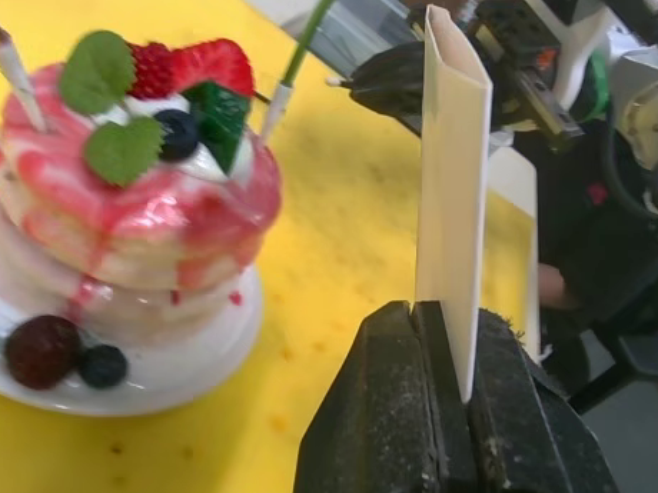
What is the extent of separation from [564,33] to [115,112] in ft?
0.67

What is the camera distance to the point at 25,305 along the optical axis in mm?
167

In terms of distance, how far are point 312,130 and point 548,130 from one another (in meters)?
0.16

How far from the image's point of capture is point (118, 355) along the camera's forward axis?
0.17 m

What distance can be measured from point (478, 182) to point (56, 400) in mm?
141

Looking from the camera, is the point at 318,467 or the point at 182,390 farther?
the point at 182,390

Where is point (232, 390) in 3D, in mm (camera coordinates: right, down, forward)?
(-34, 52, 202)

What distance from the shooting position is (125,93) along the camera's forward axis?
0.509 feet

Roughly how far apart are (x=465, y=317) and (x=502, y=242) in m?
0.38

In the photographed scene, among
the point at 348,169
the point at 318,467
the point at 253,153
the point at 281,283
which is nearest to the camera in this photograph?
the point at 318,467

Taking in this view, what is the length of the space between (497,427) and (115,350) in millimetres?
138

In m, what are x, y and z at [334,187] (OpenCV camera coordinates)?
(0.004, -0.034, 0.333)

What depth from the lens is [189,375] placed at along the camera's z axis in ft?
0.60

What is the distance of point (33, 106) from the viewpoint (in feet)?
0.48

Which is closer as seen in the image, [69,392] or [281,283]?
[69,392]

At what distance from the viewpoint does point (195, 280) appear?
168 mm

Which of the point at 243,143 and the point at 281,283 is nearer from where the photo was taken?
the point at 243,143

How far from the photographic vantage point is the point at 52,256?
159 millimetres

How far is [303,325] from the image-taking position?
0.798ft

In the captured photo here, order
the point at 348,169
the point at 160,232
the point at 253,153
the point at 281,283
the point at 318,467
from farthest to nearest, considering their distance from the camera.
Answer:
1. the point at 348,169
2. the point at 281,283
3. the point at 253,153
4. the point at 160,232
5. the point at 318,467

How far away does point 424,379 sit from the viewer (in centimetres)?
6.5

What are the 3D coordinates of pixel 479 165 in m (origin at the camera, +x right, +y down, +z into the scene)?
(0.017, -0.009, 0.062)

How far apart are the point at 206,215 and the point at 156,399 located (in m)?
0.06
